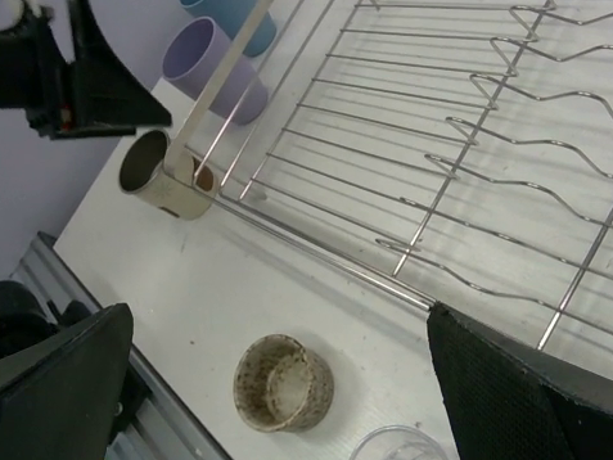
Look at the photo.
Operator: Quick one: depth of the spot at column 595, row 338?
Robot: 30.7 cm from the camera.
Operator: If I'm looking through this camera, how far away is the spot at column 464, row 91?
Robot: I'd estimate 43.2 cm.
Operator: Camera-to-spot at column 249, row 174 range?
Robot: 54.0 cm from the camera.
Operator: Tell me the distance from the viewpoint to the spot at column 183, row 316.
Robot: I'd estimate 51.0 cm.
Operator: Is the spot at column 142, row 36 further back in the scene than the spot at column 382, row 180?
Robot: Yes.
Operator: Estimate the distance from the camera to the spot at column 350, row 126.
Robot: 48.8 cm.
